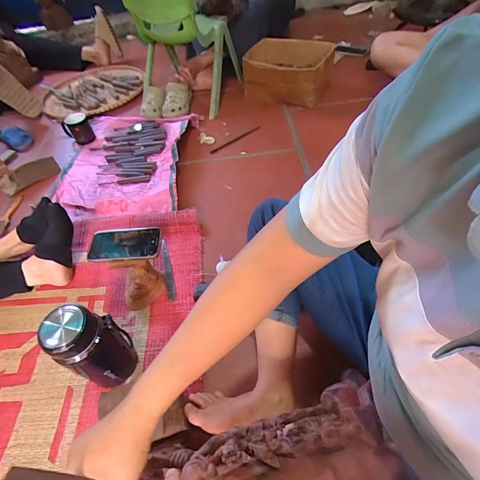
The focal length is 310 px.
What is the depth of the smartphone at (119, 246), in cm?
64.9
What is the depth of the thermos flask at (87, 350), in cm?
57.9
